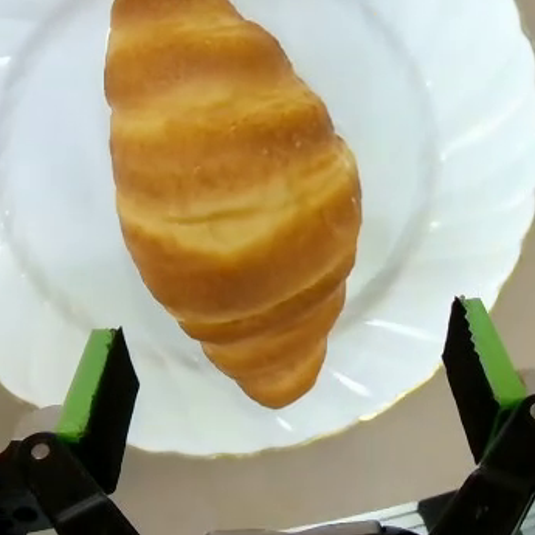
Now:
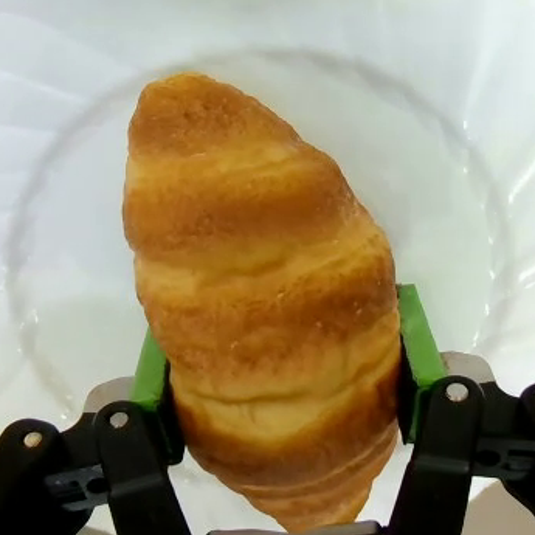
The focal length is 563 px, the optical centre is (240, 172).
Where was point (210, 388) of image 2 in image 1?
[175, 210]
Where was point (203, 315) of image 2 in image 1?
[165, 146]
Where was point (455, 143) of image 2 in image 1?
[373, 24]
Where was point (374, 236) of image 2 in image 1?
[308, 92]
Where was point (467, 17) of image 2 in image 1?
out of view
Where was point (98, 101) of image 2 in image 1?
out of view
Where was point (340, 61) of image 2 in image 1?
out of view
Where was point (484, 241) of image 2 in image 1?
[406, 112]
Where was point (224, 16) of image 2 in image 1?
out of view
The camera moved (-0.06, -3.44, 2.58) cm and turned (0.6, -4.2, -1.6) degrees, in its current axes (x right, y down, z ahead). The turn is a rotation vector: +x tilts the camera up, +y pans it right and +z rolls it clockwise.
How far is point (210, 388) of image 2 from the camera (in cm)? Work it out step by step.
Same point in image 1: (175, 210)
Lens distortion: too large to triangulate
Depth by eye ~ 11.2 cm
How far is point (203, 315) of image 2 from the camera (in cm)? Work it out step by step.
Same point in image 1: (165, 146)
Lens distortion: small
With the camera's turn undone = (165, 146) rotated by (-0.6, 4.2, 1.6) degrees = (207, 151)
Shift in y = 151 - 315 = -164 px
Pixels from centre = 151 - 172 = -21 px
Depth = (focal length * move down - pixels from centre * move ahead) / shift = (563 * (-3.44) - (-21) * 2.58) / (-164) = (-1936.72 - (-54.18)) / (-164) = -1882.54 / (-164) = 11.5 cm
